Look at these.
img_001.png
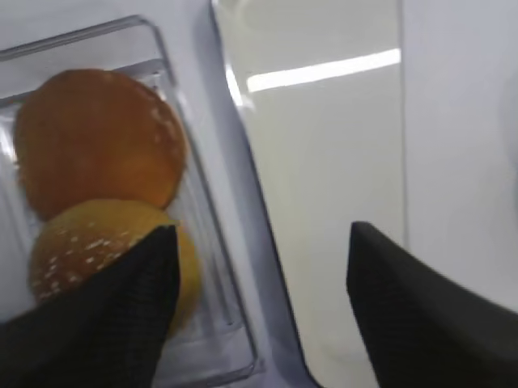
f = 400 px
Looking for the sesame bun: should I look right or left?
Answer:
Left.
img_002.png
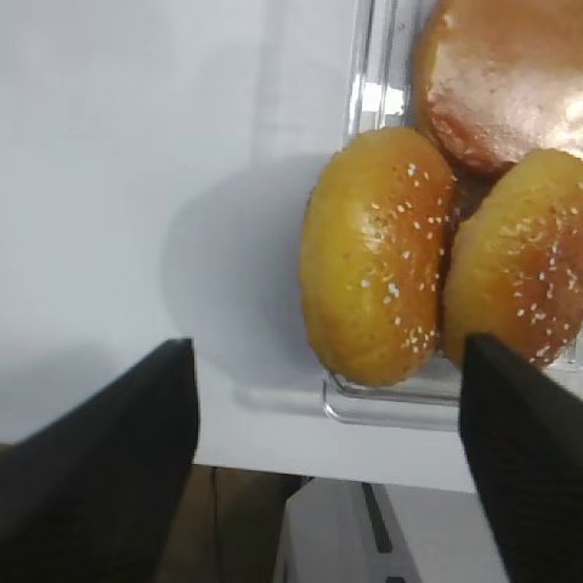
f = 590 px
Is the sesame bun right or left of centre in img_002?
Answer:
Right.
